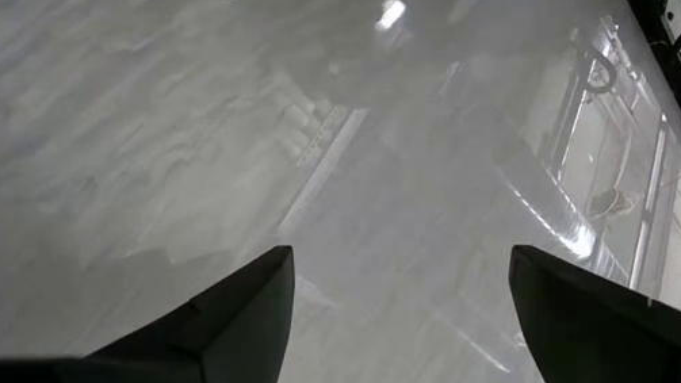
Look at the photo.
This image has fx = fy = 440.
- pixel (25, 83) camera range: 5 in
- depth at pixel (509, 330): 10 in
- camera depth of pixel (18, 110): 5 in
- farther-by pixel (551, 241) vs pixel (360, 125): 3 in
